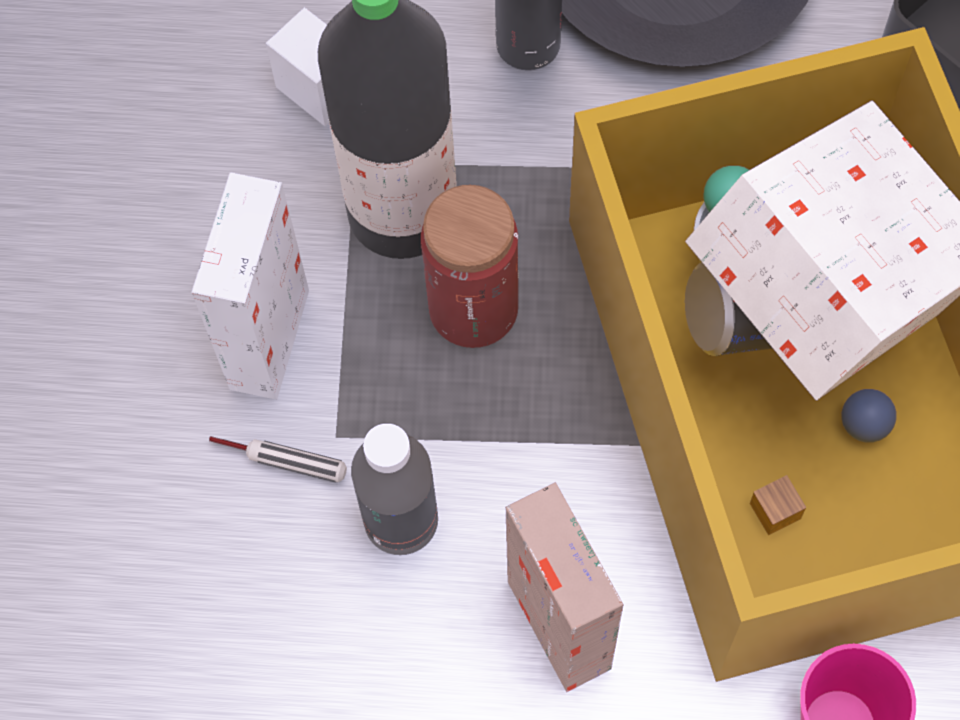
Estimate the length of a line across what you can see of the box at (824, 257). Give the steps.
True size ≈ 16.2 cm
Edges: (750, 318), (931, 169)
Apparent size = √((931 - 750)² + (318 - 169)²) = 234 px
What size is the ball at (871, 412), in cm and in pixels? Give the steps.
True size ≈ 3.8 cm
Edges: (850, 434), (887, 397)
Apparent size = √((887 - 850)² + (434 - 397)²) = 52 px
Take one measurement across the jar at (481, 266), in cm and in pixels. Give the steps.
True size ≈ 6.6 cm
Edges: (424, 266), (517, 266)
Apparent size = 517 - 424 = 93 px
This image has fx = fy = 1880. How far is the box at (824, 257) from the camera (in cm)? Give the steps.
Distance from the camera = focal length × true size / apparent size = 1880 × 16.2 / 234 = 130.2 cm
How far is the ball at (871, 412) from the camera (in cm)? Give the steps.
Distance from the camera = focal length × true size / apparent size = 1880 × 3.8 / 52 = 137.4 cm
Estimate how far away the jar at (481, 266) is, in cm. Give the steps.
Distance from the camera = focal length × true size / apparent size = 1880 × 6.6 / 93 = 133.4 cm
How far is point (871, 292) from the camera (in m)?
1.190
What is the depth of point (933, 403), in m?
1.410
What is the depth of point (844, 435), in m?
1.401
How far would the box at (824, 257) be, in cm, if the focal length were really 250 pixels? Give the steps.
Distance from the camera = focal length × true size / apparent size = 250 × 16.2 / 234 = 17.3 cm
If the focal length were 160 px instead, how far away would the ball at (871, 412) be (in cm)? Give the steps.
Distance from the camera = focal length × true size / apparent size = 160 × 3.8 / 52 = 11.7 cm
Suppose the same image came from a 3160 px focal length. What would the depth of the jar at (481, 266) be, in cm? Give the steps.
Distance from the camera = focal length × true size / apparent size = 3160 × 6.6 / 93 = 224.3 cm
